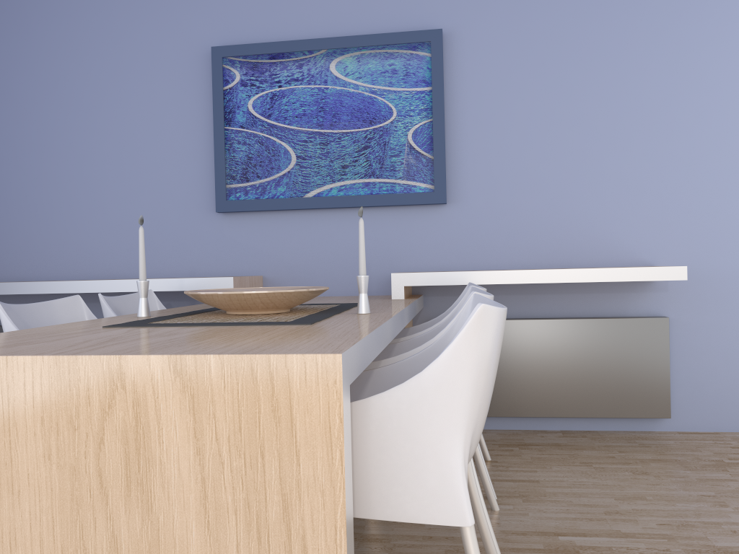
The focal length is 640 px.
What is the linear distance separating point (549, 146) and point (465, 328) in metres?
2.34

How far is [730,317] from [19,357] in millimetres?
3171

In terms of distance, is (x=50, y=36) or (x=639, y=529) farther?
(x=50, y=36)

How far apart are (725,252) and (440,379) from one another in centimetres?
257

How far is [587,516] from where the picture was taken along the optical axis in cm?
218

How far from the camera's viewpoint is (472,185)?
337 cm

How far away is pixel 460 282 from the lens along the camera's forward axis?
2.93m

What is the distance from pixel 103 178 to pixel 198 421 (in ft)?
9.59

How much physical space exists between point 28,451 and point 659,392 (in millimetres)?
2879

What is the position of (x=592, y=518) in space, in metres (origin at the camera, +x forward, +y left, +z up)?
(2.16, -0.76, -0.82)

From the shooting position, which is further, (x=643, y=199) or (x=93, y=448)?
(x=643, y=199)

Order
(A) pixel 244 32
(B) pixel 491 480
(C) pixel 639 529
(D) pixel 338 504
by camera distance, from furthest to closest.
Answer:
(A) pixel 244 32, (B) pixel 491 480, (C) pixel 639 529, (D) pixel 338 504

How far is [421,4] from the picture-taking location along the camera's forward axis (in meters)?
3.39

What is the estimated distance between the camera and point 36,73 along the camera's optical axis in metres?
3.71

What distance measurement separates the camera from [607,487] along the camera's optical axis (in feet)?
8.07

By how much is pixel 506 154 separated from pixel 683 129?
872 millimetres

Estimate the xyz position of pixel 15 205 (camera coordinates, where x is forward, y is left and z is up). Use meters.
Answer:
(3.75, 2.07, 0.42)

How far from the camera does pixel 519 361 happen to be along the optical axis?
3.27 metres

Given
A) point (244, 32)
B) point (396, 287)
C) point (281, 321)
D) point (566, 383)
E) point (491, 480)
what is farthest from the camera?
point (244, 32)

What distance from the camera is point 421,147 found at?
3334 millimetres

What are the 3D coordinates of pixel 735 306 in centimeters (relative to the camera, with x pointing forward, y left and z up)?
(319, -183, -15)

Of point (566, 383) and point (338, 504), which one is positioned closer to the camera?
point (338, 504)

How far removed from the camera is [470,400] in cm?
125
